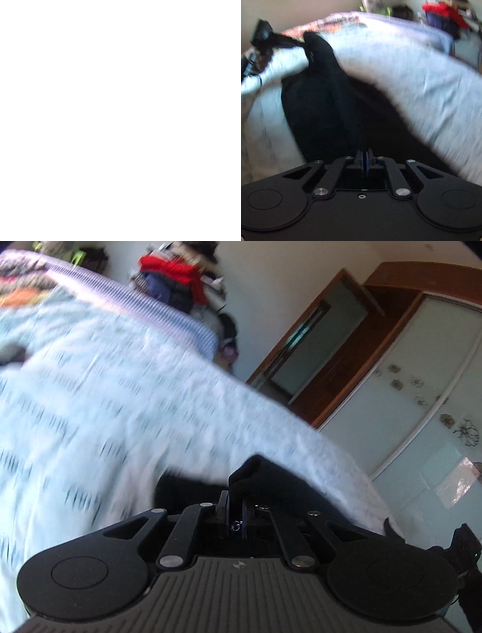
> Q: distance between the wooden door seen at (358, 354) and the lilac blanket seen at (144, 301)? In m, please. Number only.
2.14
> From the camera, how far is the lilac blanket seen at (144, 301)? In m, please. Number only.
0.81
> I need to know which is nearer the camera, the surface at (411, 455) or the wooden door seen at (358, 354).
surface at (411, 455)
